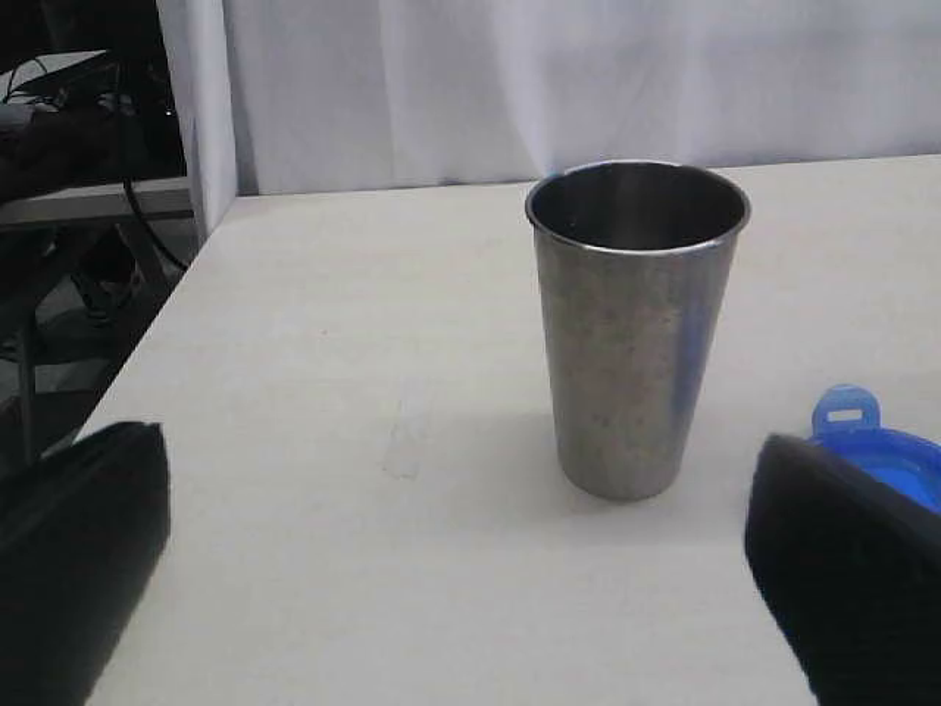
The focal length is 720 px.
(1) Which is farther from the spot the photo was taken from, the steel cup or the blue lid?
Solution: The blue lid sits farther back.
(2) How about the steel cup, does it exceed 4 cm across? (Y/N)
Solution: Y.
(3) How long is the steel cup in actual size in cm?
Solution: Maybe 15.3 cm.
